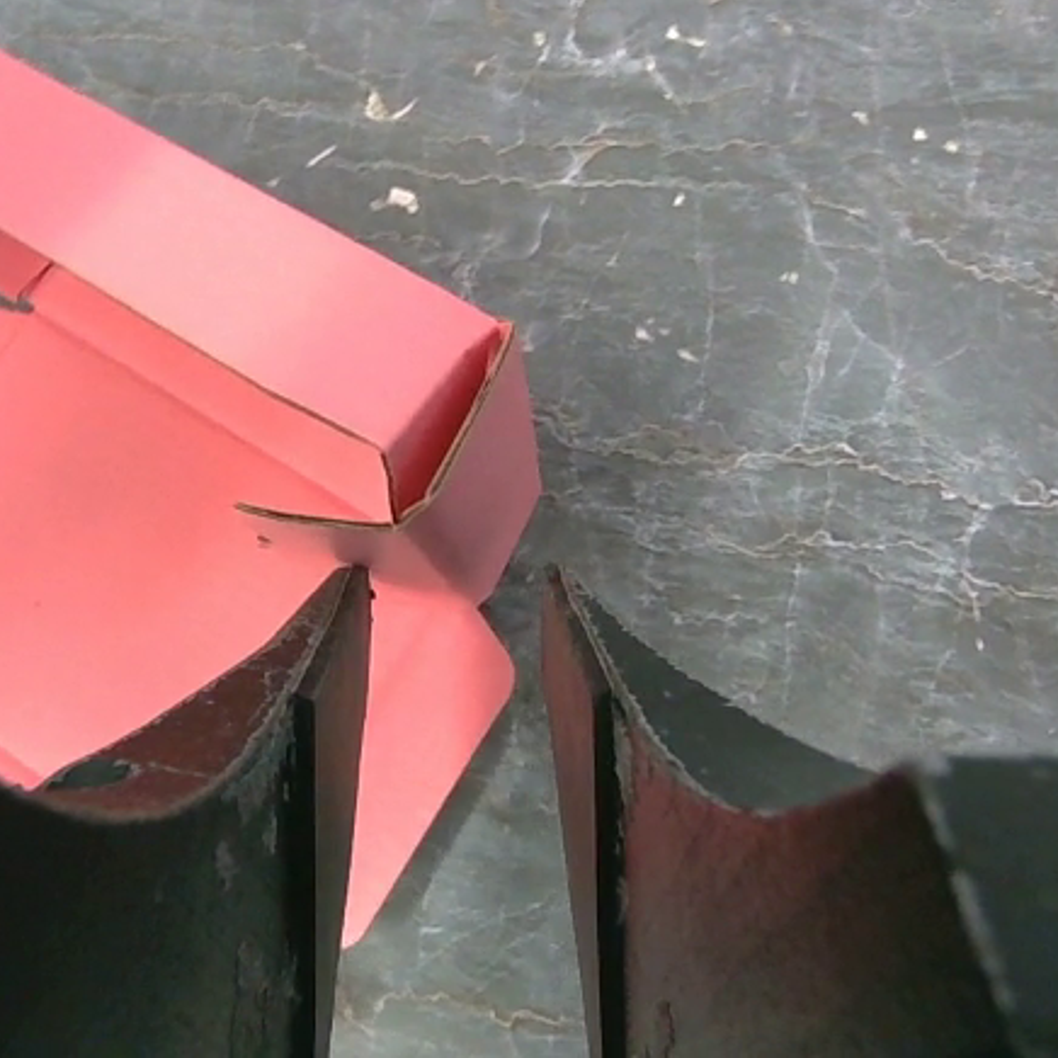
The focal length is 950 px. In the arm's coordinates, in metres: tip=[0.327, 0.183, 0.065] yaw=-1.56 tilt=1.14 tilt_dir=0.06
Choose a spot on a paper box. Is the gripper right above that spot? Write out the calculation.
Paper box: pixel (69, 501)
Going straight down, the gripper lands at: (473, 619)
Offset right in the picture ≈ -0.087 m
Offset up in the picture ≈ 0.027 m
Picture right, in the arm's axes = (cos(yaw), sin(yaw)) = (cos(-1.56), sin(-1.56)) = (0.011, -1.000)
Picture up, in the arm's axes = (-sin(yaw), cos(yaw)) = (1.000, 0.011)
Move = offset right × picture right + offset up × picture up = -0.087 × (0.011, -1.000) + 0.027 × (1.000, 0.011) = (0.026, 0.087) m
Target = tip + move = (0.327, 0.183) + (0.026, 0.087) = (0.353, 0.270) m
Distance to move = √(0.026² + 0.087²) = 0.091 m
Lined up (within 0.02 m)? 0.091 ≥ 0.02, so no
